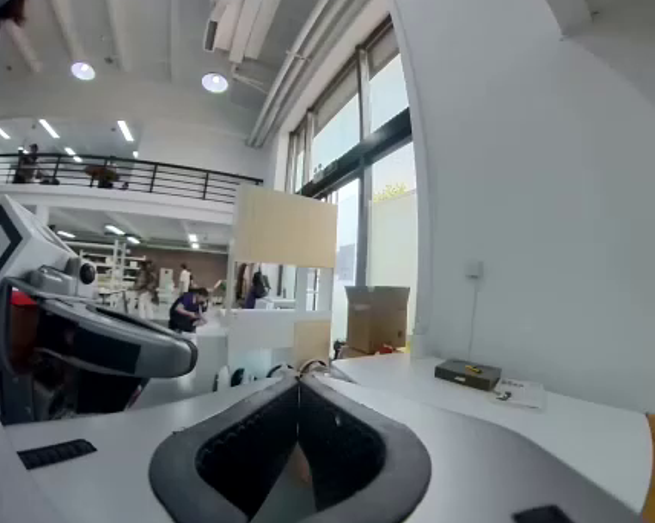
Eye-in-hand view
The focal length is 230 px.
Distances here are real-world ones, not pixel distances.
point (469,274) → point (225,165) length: 5.66m.
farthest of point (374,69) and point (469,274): Point (374,69).
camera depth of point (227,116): 5.04m.
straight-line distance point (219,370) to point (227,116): 6.04m.
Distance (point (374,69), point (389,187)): 1.89m.
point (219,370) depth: 1.55m.
